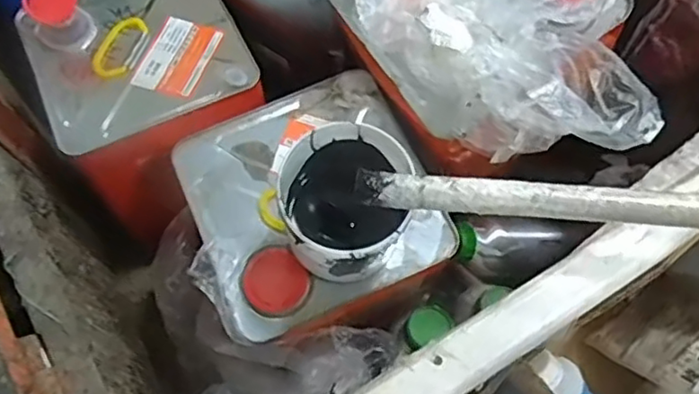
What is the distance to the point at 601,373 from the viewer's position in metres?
0.995

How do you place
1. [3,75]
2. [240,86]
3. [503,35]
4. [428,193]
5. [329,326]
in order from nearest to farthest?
[428,193]
[503,35]
[329,326]
[240,86]
[3,75]

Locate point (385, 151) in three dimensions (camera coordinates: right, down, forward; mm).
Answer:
(32, -40, 561)

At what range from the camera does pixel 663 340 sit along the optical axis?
0.875 meters

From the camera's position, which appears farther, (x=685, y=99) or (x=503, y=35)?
(x=685, y=99)

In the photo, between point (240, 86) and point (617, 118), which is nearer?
point (617, 118)

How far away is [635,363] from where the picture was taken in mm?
869

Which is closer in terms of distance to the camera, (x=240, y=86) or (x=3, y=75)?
(x=240, y=86)

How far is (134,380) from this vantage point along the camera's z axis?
741mm

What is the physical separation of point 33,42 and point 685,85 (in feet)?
2.457

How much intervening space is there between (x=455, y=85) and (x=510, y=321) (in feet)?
0.719

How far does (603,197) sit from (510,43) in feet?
0.576

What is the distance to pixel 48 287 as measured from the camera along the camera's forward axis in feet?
1.769

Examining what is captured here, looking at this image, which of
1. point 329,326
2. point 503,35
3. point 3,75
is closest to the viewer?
point 503,35

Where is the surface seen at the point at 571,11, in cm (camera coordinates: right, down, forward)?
(19.4, -16.2, 55.2)

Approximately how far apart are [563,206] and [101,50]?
0.570 m

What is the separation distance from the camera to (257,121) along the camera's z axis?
2.265ft

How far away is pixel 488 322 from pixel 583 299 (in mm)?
81

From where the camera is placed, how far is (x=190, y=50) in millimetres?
769

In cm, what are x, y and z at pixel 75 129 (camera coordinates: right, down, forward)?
(-30.8, -7.6, 71.3)

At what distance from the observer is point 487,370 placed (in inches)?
19.89

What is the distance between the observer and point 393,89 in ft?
2.177

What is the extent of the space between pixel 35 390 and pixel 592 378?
2.678ft
